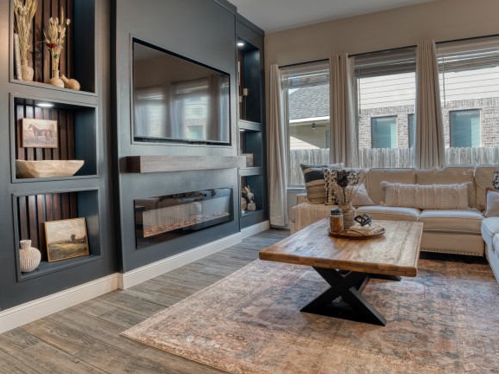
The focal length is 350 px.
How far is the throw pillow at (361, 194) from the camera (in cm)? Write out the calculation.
Endpoints: (360, 183), (368, 206)
Actual size ≈ 27.0 cm
Apparent size = sqrt((368 - 360)^2 + (206 - 183)^2) = 24 px
Distance from the camera = focal length * actual size / apparent size = 350 * 27.0 / 24 = 393.8 cm
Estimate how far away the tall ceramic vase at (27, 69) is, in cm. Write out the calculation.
Endpoints: (26, 59), (28, 81)
Actual size ≈ 14.3 cm
Apparent size = sqrt((28 - 26)^2 + (81 - 59)^2) = 22 px
Distance from the camera = focal length * actual size / apparent size = 350 * 14.3 / 22 = 227.5 cm
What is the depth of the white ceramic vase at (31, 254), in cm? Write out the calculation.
Endpoints: (27, 239), (27, 273)
Actual size ≈ 22.0 cm
Apparent size = 273 - 239 = 34 px
Distance from the camera = focal length * actual size / apparent size = 350 * 22.0 / 34 = 226.5 cm
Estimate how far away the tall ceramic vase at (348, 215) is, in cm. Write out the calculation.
Endpoints: (345, 203), (351, 227)
Actual size ≈ 18.4 cm
Apparent size = sqrt((351 - 345)^2 + (227 - 203)^2) = 25 px
Distance from the camera = focal length * actual size / apparent size = 350 * 18.4 / 25 = 257.6 cm
